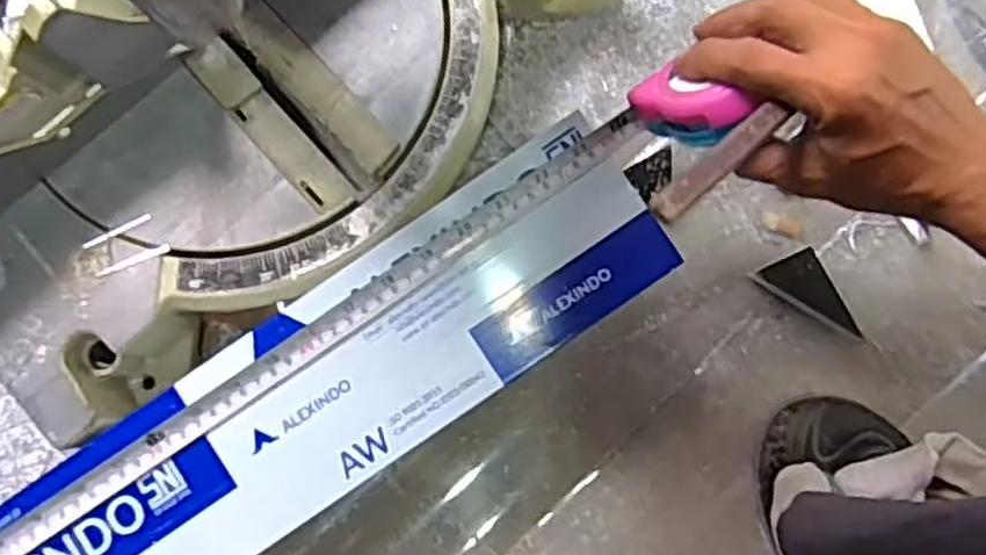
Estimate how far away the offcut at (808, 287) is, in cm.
55.9
